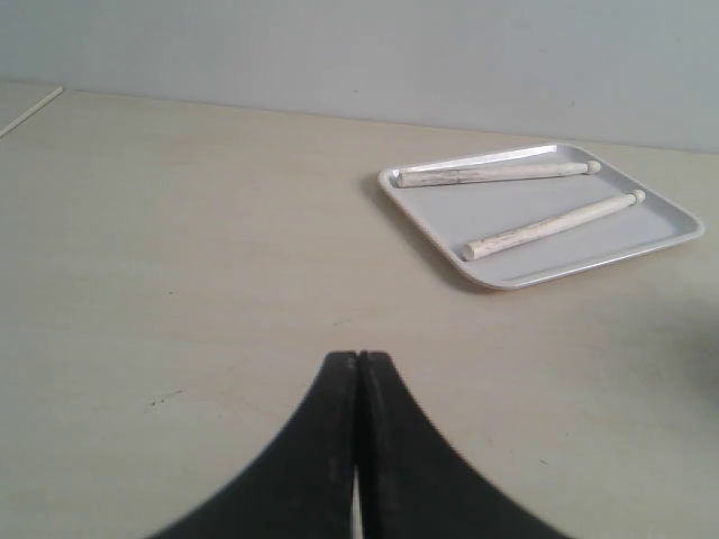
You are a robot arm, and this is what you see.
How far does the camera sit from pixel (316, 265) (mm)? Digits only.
428
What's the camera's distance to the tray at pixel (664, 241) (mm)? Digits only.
479
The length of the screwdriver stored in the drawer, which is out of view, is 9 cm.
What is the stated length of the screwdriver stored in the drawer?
9 cm
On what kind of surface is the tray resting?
It is resting on a flat, light beige surface.
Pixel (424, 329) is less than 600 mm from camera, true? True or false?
true
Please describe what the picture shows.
A shallow grey tray holding two pale, stick-like objects rests on a light-coloured surface, with a dark gripper visible at the bottom edge.
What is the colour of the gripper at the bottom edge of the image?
Black
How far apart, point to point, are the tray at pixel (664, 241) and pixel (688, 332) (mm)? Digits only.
111
